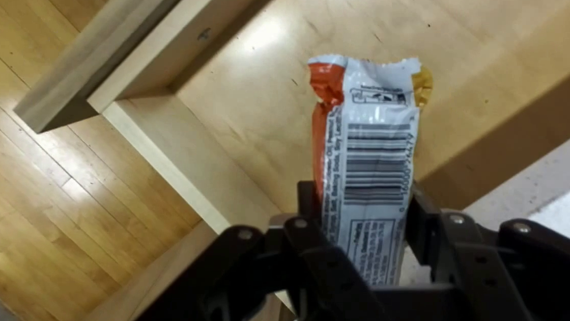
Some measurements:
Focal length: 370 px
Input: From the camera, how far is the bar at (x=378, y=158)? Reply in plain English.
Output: Close to 146 millimeters.
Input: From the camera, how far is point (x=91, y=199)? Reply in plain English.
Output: Close to 1226 millimeters.
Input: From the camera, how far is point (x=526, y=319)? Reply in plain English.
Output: Close to 75 millimeters.
